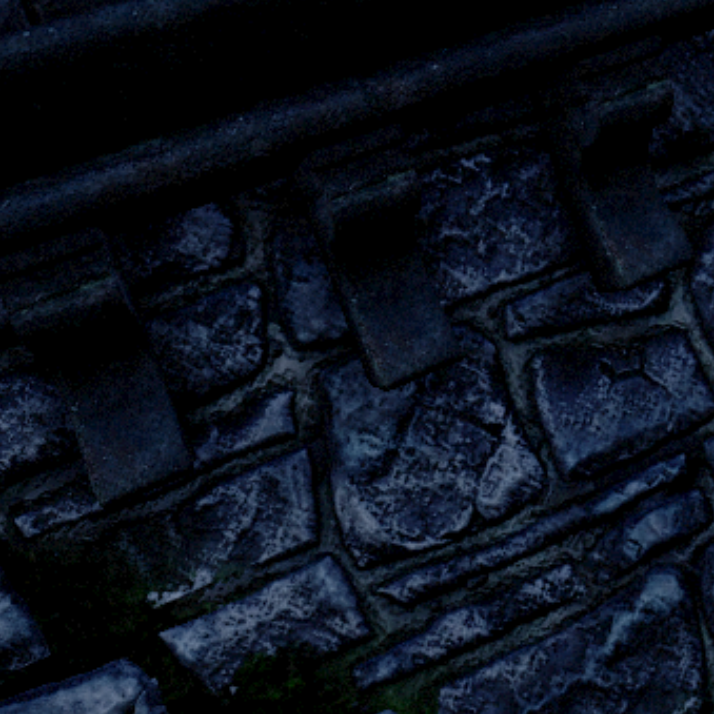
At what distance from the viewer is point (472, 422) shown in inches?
104

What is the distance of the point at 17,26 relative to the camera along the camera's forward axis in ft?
5.64

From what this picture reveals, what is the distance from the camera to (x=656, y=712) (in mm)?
2932

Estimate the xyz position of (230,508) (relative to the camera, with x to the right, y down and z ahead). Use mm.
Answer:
(-459, 532, 2464)

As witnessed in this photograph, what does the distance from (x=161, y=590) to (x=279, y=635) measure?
459 millimetres

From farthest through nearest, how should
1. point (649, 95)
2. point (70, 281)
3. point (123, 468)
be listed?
point (649, 95) > point (123, 468) > point (70, 281)

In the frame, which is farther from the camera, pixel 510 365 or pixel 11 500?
pixel 510 365

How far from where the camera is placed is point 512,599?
2.75 m

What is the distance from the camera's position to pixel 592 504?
2.80 metres

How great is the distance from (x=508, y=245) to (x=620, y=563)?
136cm

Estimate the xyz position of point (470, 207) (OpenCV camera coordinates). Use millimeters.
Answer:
(435, -588, 2581)

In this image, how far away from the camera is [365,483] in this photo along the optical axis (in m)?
2.57

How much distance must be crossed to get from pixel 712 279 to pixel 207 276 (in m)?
2.07

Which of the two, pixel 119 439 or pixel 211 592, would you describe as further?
pixel 211 592

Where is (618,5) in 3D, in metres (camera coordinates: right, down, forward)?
(0.87, -1.18, 2.19)

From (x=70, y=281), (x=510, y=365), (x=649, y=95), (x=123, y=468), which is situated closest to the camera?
(x=70, y=281)

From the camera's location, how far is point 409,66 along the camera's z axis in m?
2.06

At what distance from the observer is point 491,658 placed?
2745mm

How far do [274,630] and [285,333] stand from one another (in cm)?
108

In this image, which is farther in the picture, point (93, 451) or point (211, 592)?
point (211, 592)

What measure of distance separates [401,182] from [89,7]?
1.04 metres

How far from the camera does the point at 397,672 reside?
266 cm

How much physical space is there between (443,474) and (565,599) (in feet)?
2.37
